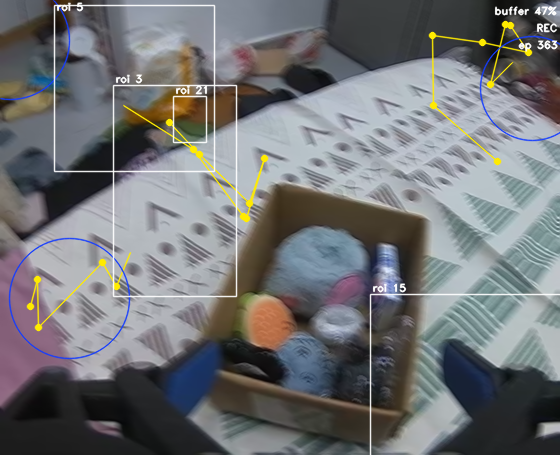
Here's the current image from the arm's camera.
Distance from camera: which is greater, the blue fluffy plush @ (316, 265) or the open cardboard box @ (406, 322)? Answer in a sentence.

The blue fluffy plush sits farther back.

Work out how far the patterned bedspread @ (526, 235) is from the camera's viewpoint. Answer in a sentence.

The depth is 0.467 m.

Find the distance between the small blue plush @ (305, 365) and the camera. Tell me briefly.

Around 0.328 m.

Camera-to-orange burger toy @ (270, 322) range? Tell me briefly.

0.343 m.

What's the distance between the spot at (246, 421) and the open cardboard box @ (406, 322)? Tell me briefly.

Around 0.157 m, point to point.

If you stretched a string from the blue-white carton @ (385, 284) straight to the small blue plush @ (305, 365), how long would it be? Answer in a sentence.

It's about 0.101 m.

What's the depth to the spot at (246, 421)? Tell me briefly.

0.312 m or so.

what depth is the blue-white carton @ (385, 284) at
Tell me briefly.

0.347 m.

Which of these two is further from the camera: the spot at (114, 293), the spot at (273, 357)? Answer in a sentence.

The spot at (114, 293) is further.

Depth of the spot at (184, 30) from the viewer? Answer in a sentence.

It's about 1.207 m away.

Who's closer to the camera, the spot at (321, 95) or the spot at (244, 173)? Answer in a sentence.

The closer one is the spot at (244, 173).

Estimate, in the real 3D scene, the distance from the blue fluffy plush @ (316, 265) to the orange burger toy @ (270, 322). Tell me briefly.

Around 0.066 m.

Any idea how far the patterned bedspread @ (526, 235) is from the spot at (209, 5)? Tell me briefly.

1.298 m or so.

